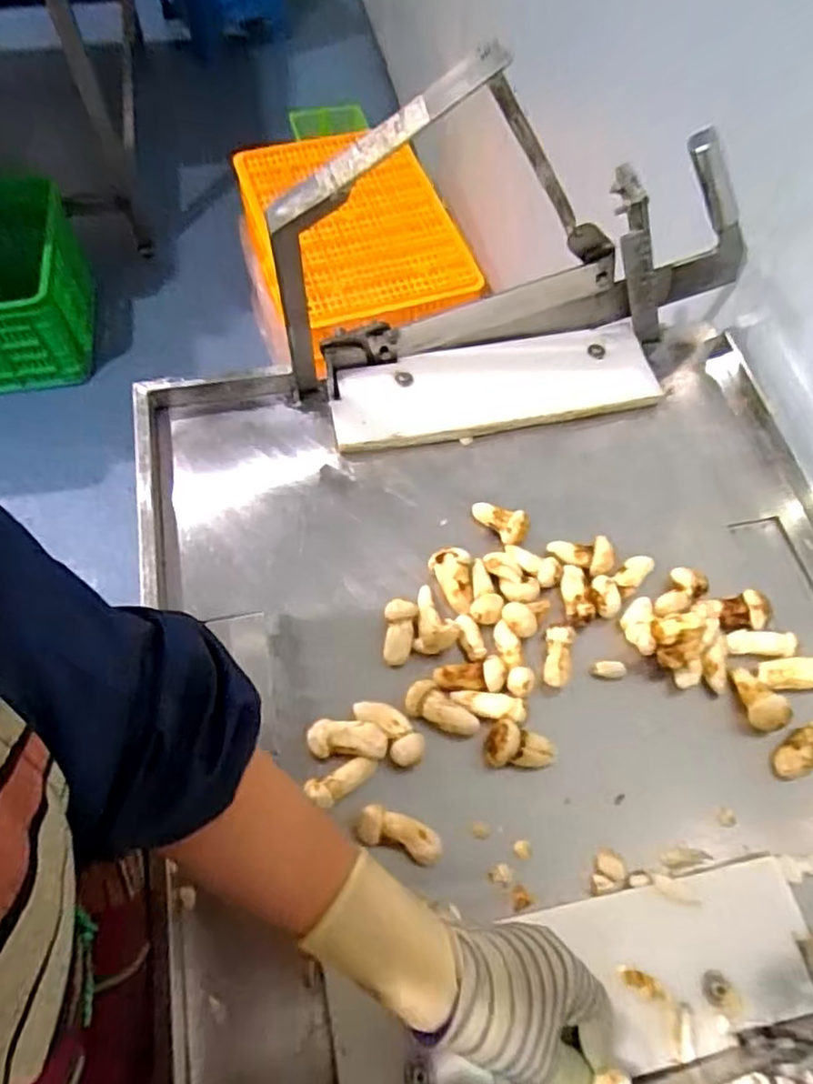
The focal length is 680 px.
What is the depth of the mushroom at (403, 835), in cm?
47.8
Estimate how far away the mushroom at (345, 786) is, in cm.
49.3
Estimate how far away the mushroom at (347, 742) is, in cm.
50.4
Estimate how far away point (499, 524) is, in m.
0.585
